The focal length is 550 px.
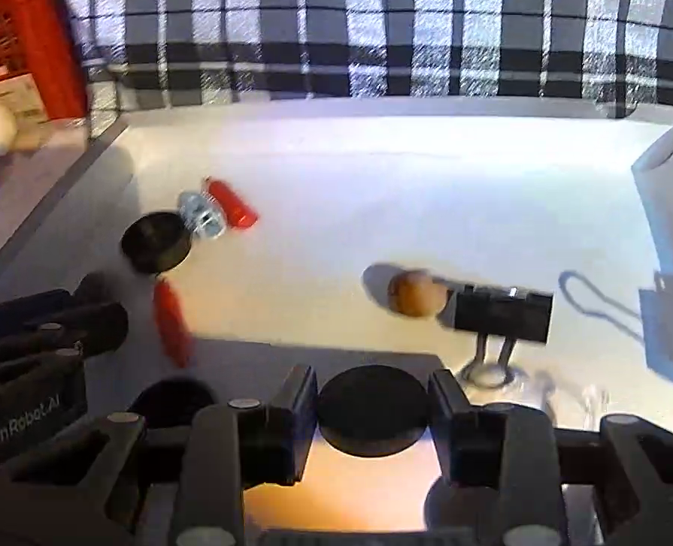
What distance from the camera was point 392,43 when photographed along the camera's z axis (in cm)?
25.9

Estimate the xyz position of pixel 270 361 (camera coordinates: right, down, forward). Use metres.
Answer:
(-0.024, 0.032, 0.201)

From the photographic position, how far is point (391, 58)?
0.859ft

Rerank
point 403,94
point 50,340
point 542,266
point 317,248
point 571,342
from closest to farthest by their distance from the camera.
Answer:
point 50,340 < point 571,342 < point 542,266 < point 317,248 < point 403,94

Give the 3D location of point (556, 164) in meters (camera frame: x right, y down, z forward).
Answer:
(0.102, -0.050, 0.245)

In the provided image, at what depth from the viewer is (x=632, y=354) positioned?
175 mm

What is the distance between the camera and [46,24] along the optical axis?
0.339m

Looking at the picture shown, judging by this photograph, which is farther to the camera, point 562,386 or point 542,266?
point 542,266

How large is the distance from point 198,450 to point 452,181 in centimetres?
19.9

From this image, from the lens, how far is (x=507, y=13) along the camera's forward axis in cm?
24.2

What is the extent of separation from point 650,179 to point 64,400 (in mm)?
251

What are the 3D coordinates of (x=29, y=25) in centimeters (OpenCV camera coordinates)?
(-22.5, -17.5, 33.3)

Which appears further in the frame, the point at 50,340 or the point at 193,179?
the point at 193,179

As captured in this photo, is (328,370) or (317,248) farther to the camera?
(317,248)

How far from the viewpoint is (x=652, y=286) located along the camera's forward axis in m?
0.193

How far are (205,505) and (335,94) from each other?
0.237 m

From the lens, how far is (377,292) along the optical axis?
0.216 meters

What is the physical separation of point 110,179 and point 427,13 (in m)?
0.188

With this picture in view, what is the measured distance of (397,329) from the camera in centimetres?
20.3

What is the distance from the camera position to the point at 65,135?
1.223 ft

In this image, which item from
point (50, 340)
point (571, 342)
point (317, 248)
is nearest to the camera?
point (50, 340)

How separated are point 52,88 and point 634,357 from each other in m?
0.412

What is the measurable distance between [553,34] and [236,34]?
0.159m
